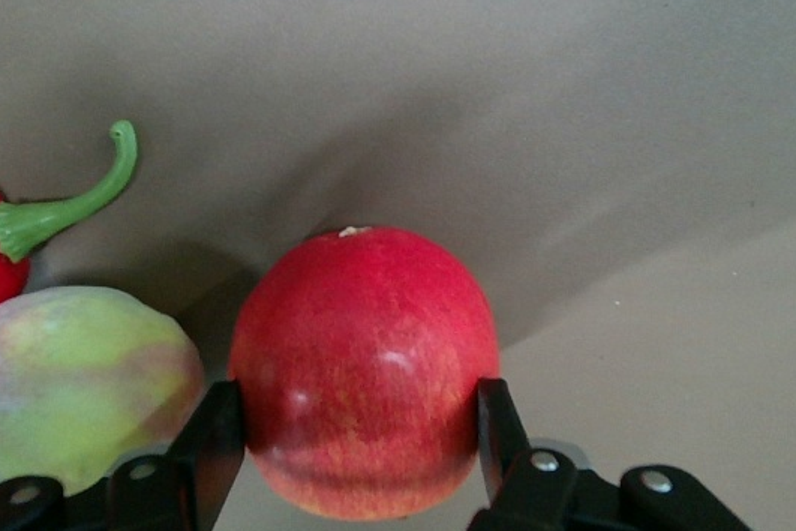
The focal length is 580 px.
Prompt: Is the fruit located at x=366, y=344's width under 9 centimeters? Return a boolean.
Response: true

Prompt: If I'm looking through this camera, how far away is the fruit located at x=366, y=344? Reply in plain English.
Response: The depth of the fruit located at x=366, y=344 is 13.1 centimeters.

